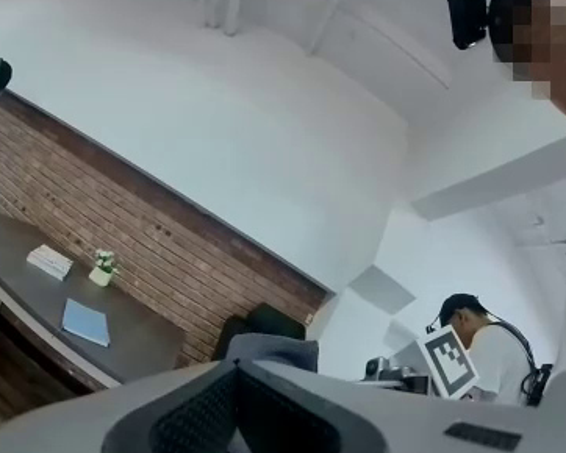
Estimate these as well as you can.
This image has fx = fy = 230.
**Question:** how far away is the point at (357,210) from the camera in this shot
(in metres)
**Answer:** 1.582 metres

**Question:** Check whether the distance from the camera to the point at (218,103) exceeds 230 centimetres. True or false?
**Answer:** false

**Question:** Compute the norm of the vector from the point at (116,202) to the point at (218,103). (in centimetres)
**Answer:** 92.2 centimetres

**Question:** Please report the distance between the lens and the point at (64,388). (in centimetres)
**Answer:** 81.9 centimetres

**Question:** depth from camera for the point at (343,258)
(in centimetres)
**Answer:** 147.1 centimetres

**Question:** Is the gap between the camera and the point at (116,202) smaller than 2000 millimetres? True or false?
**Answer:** true

